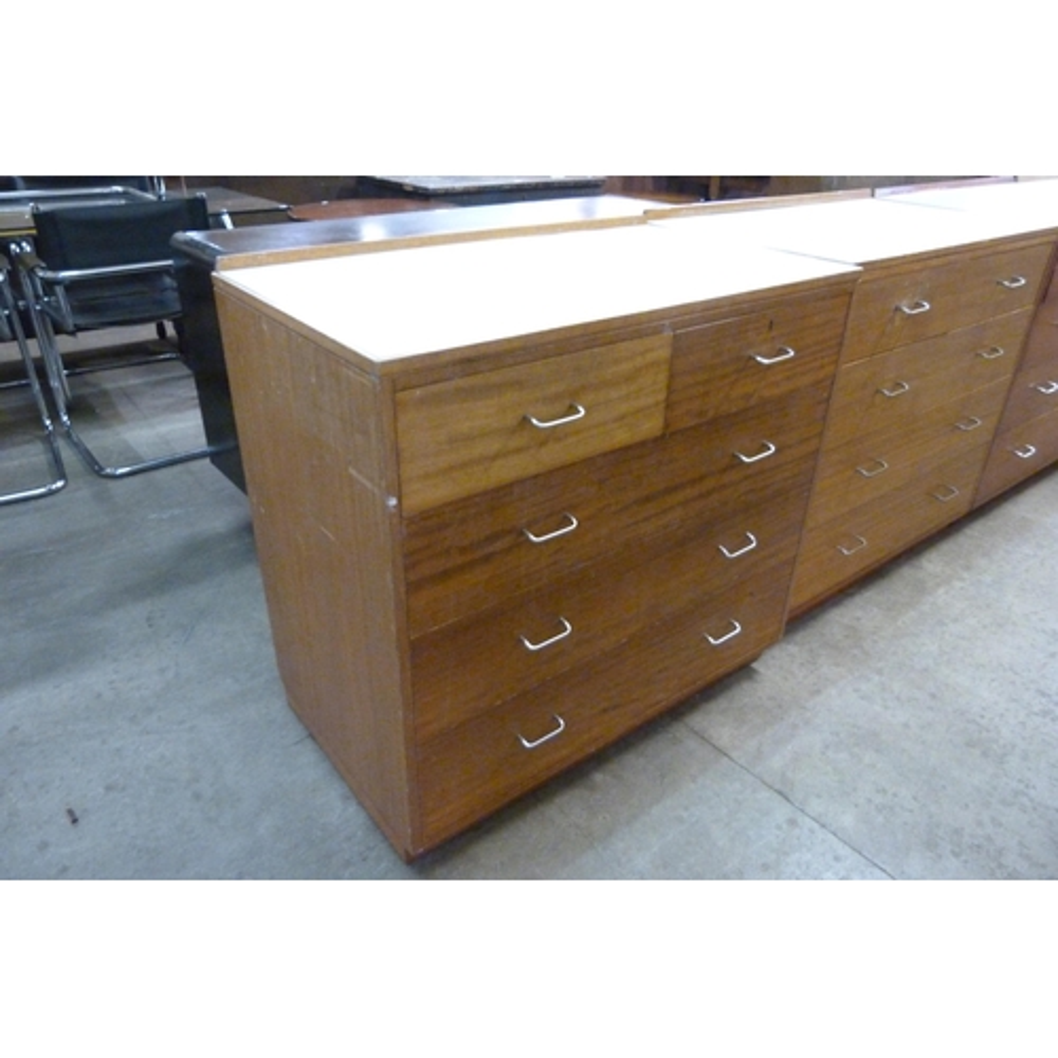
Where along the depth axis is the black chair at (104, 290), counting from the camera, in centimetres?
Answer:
~338.8 centimetres
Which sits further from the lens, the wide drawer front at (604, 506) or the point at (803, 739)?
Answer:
The point at (803, 739)
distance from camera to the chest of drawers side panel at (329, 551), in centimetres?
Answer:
~179.3 centimetres
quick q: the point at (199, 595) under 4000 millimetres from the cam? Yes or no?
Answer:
Yes
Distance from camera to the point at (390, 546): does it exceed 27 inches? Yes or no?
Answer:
Yes
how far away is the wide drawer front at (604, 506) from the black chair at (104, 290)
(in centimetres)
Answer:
~223.4 centimetres
